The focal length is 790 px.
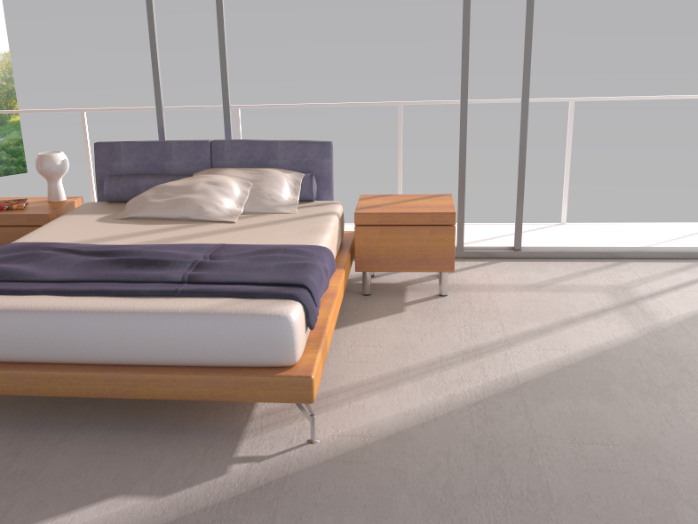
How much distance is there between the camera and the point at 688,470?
308 cm

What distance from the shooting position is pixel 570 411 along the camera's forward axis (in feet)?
11.7

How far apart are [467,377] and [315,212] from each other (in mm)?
1565

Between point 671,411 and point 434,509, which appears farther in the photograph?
point 671,411

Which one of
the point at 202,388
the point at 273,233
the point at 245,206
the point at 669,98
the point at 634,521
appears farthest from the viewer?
the point at 669,98

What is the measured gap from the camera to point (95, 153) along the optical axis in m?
5.48

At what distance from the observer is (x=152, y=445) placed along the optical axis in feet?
10.8

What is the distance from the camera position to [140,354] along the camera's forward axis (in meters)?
3.30

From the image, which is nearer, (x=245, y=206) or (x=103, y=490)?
(x=103, y=490)

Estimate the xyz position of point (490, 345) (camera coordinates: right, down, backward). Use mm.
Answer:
(768, 457, -4303)

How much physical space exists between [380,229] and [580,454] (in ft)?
7.04

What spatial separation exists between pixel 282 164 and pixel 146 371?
2400 millimetres

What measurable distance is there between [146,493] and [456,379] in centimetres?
164

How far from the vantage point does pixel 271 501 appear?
2.90m

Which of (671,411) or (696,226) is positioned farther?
(696,226)

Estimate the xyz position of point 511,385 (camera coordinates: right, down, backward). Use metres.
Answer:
(0.78, 0.60, -3.83)

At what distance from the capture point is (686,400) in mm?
3654

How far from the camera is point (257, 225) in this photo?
4.67 meters

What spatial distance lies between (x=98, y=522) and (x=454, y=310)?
8.76 feet

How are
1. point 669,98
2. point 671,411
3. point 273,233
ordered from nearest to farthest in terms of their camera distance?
point 671,411 < point 273,233 < point 669,98

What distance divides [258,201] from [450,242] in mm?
1235

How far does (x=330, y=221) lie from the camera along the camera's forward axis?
473 cm

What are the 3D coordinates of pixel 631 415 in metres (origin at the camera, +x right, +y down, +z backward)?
(1.25, 0.68, -3.52)
